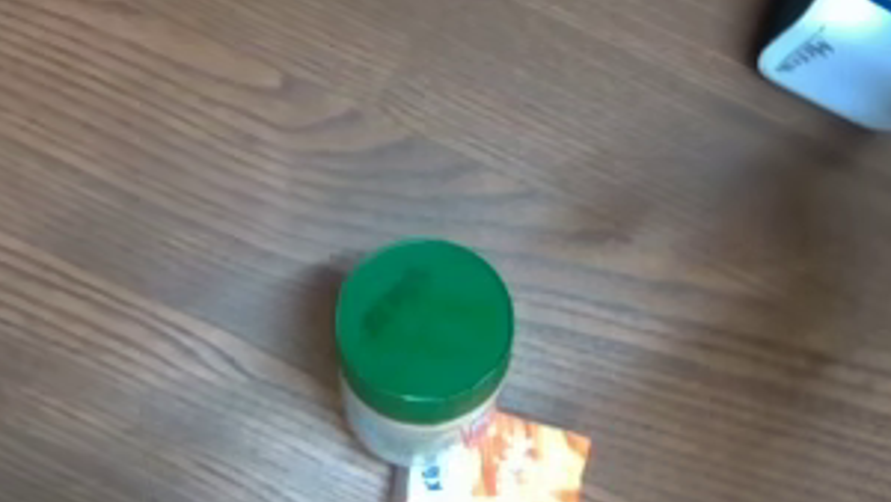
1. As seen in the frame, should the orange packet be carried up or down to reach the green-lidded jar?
up
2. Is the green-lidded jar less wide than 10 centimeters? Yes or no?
yes
